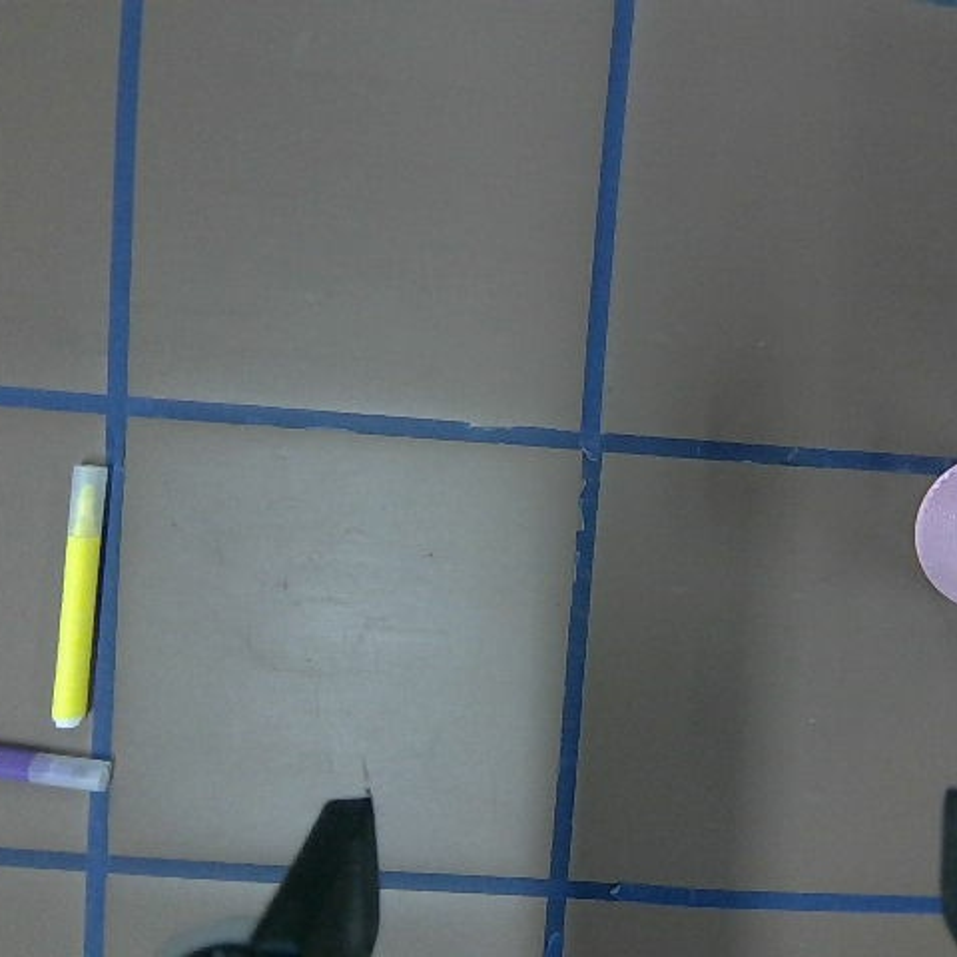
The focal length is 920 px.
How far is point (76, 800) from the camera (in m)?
0.477
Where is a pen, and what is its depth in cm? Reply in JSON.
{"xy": [82, 567], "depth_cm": 46.3}
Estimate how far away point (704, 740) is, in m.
0.489
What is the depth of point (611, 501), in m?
0.476
